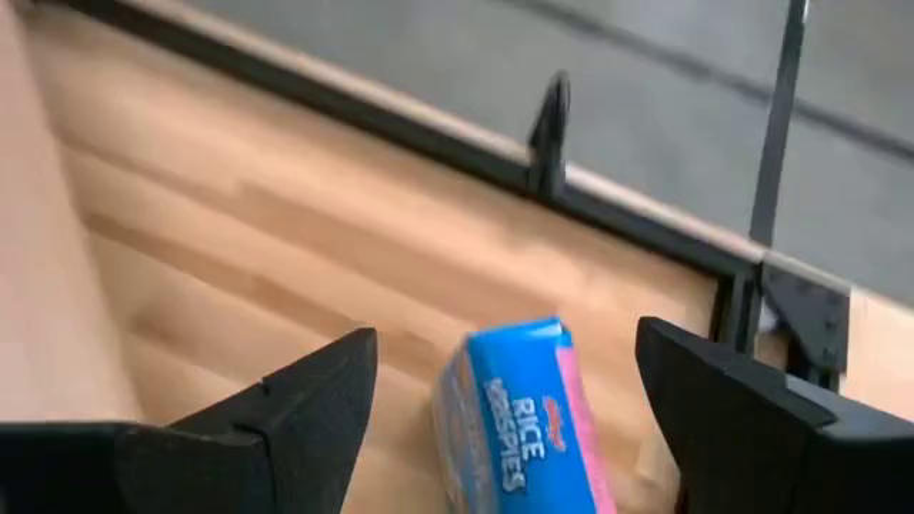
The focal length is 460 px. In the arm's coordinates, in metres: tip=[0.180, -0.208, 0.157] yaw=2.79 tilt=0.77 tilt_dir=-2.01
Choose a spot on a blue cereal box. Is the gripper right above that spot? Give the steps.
Blue cereal box: at (521, 421)
Where the gripper would land: (484, 370)
Gap right in the image ≈ 0.011 m
Gap up in the image ≈ -0.016 m
Image right, in the arm's axes = (cos(yaw), sin(yaw)) = (cos(2.79), sin(2.79)) = (-0.939, 0.344)
Image up, in the arm's axes = (-sin(yaw), cos(yaw)) = (-0.344, -0.939)
Move = gap right · image right + gap up · image up = 0.011 · (-0.939, 0.344) + (-0.016) · (-0.344, -0.939) = (-0.005, 0.019) m
Target = tip + move = (0.180, -0.208) + (-0.005, 0.019) = (0.175, -0.189) m
Length of the move = √((-0.005)² + 0.019²) = 0.01965 m
Lined up (within 0.02 m)? 0.01965 < 0.02, so yes
